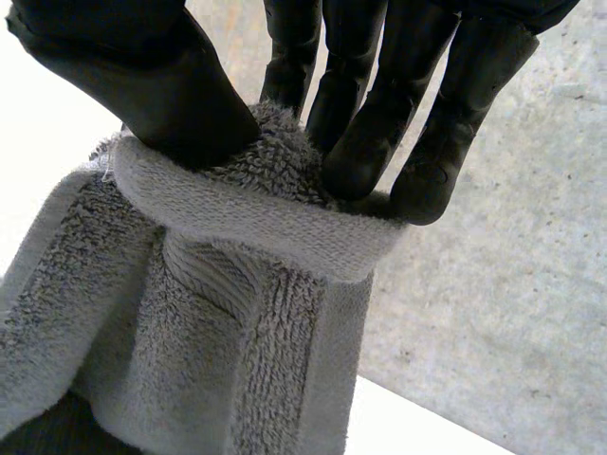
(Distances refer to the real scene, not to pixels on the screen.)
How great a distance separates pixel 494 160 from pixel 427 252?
0.186 m

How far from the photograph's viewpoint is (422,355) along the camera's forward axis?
655 millimetres

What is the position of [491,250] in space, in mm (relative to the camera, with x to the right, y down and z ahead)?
(315, 43, 611)

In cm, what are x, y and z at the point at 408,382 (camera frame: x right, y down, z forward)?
(19.3, 28.3, 66.4)

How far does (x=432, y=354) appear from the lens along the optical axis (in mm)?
649

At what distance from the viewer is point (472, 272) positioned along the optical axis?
62.2 centimetres

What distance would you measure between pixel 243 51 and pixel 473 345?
2.363ft

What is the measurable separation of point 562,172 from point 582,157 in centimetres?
3.3

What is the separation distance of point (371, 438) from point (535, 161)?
492mm

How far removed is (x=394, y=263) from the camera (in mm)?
672

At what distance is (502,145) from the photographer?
0.603 meters

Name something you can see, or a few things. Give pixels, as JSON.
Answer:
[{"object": "towel", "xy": [236, 227]}]

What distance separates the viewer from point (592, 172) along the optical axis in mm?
557

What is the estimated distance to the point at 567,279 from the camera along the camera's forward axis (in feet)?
1.874

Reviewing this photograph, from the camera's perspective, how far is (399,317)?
2.194ft
